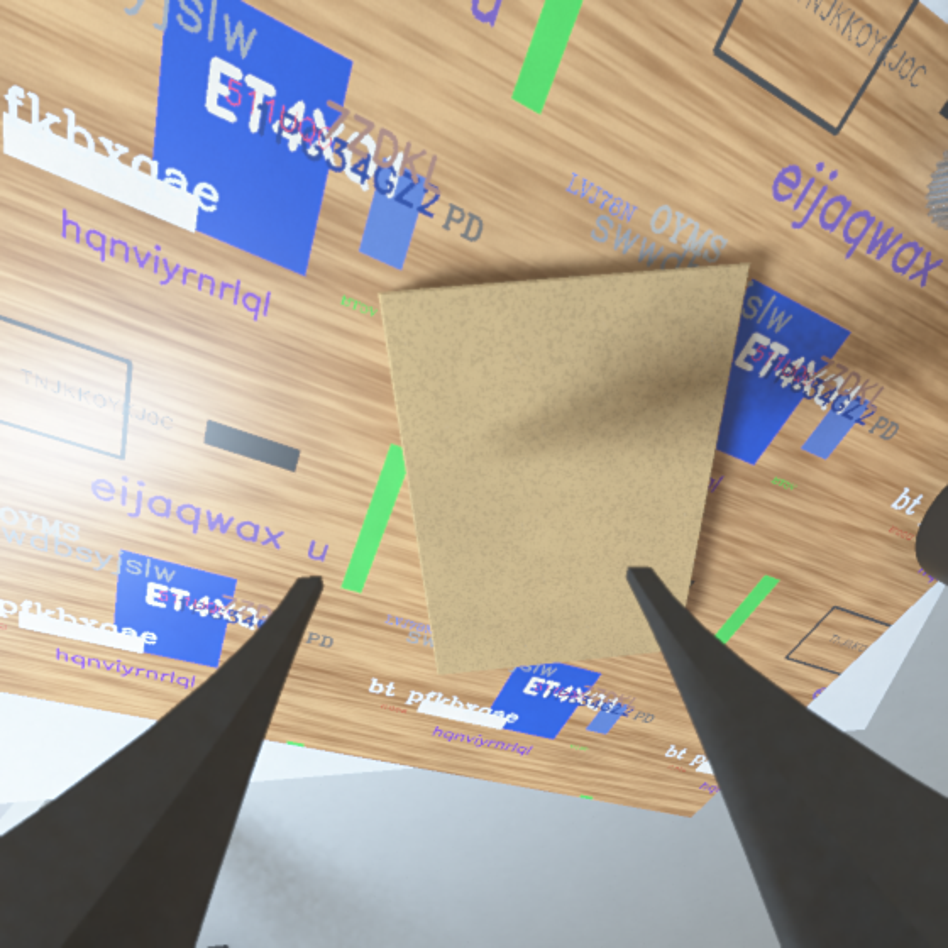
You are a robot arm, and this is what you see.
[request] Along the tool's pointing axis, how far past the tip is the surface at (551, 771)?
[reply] About 7.6 cm, forward only.
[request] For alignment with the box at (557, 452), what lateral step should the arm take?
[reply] Estimate: 3.2 cm right.
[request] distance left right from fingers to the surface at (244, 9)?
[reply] 6.4 cm left.
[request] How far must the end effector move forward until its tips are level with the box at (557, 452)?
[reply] The box at (557, 452): 5.7 cm.
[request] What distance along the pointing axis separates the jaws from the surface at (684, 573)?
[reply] Approx. 5.9 cm.
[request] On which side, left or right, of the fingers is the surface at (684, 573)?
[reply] Going by the photo, right.
